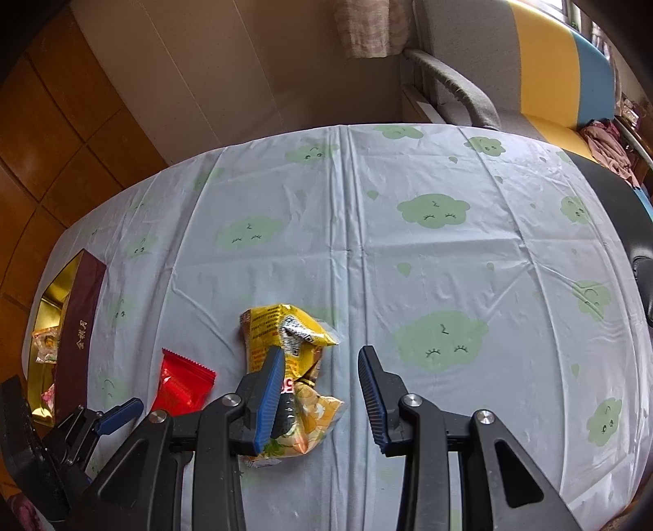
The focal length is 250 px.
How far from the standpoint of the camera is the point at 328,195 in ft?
0.80

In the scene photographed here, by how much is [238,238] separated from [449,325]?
20.8cm

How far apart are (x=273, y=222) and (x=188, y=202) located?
157mm

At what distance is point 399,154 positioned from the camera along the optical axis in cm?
25.6

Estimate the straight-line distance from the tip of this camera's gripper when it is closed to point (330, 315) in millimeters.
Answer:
61

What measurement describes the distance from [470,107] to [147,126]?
1.57 meters

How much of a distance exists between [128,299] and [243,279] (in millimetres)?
172

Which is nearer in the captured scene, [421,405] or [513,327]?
[421,405]

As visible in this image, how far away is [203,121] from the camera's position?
1.04 metres

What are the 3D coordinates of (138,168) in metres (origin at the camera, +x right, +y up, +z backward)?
(-1.037, 0.663, -1.034)

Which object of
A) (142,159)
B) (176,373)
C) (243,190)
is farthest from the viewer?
(142,159)

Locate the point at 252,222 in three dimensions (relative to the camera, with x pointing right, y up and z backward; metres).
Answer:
(-0.071, 0.065, -0.248)

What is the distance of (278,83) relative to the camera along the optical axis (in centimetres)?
87.9

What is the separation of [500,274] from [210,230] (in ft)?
0.96

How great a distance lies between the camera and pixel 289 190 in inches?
10.19

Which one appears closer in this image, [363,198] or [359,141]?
[363,198]

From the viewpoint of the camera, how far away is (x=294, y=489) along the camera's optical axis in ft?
0.43

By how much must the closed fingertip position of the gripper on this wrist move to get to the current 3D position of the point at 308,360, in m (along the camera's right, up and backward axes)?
(-0.009, -0.011, -0.026)

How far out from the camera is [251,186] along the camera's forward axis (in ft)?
0.91

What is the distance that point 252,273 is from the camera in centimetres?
21.9

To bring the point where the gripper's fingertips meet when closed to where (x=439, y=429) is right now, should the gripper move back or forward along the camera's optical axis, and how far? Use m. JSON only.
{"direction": "back", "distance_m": 0.069}

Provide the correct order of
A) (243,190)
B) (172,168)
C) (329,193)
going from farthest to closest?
(172,168)
(243,190)
(329,193)

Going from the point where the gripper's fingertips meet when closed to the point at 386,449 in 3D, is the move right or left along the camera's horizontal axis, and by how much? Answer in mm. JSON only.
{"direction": "right", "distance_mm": 19}

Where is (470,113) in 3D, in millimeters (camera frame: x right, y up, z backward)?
(314, 361, -364)

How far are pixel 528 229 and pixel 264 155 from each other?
333 mm

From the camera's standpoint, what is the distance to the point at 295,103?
3.220ft

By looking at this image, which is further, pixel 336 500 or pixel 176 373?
pixel 176 373
